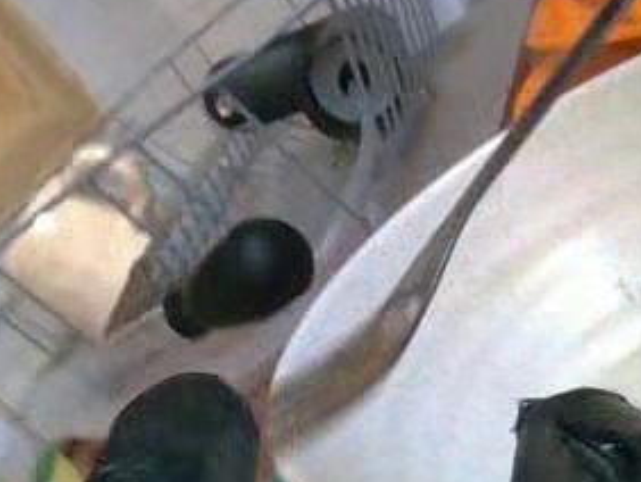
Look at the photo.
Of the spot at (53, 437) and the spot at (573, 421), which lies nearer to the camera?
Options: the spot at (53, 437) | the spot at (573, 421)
the spot at (573, 421)
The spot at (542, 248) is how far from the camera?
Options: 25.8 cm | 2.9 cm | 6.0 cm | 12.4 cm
25.8 cm
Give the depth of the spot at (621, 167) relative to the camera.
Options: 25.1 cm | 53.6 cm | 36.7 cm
25.1 cm
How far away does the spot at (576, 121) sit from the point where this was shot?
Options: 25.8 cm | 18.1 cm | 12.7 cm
25.8 cm
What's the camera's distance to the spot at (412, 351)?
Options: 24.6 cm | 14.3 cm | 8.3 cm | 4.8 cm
24.6 cm
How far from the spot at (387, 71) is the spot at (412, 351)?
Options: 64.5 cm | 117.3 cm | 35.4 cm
35.4 cm
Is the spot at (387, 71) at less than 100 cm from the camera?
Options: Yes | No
Yes
